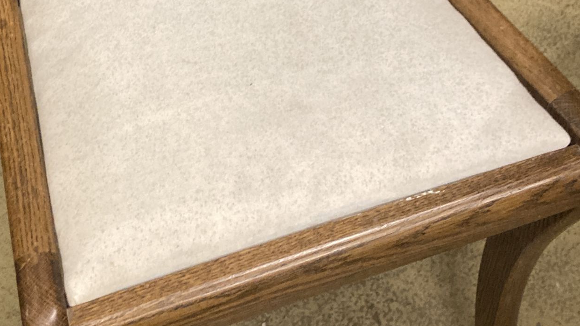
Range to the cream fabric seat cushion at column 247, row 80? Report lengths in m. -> Approximately 1.289 m.
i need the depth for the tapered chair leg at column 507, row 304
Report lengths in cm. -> Approximately 147.0 cm.
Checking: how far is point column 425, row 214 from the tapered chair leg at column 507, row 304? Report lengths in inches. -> They're about 11.8 in apart.
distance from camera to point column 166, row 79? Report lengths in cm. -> Close to 129.1 cm.
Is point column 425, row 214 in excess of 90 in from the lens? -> nope
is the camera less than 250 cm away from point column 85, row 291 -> yep
